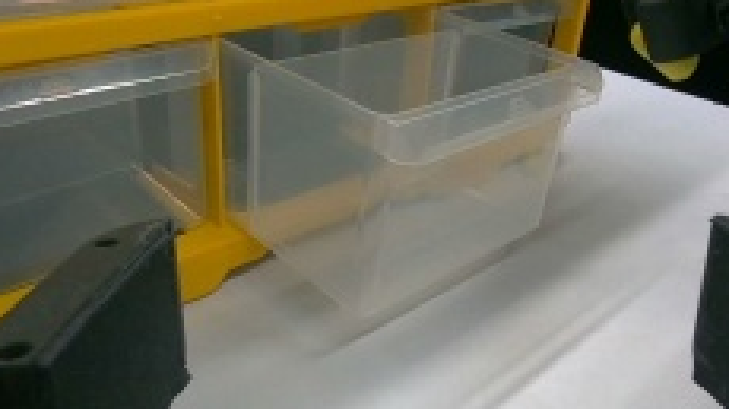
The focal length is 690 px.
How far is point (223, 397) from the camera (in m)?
0.242
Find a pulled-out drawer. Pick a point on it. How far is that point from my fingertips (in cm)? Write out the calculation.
Where the fingertips would meet: pixel (445, 252), depth ≈ 11.4 cm
Pulled-out drawer: pixel (413, 163), depth ≈ 21.1 cm
Forward = object depth − fingertip depth = 21.1 − 11.4 = 9.7 cm
Right of the fingertips ≈ -0.1 cm
Down from the fingertips ≈ -2.1 cm
Distance = √(forward² + right² + down²) = √(9.7² + (-0.1)² + (-2.1)²) = 9.9 cm
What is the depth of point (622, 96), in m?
0.583
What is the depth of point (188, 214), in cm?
28.7
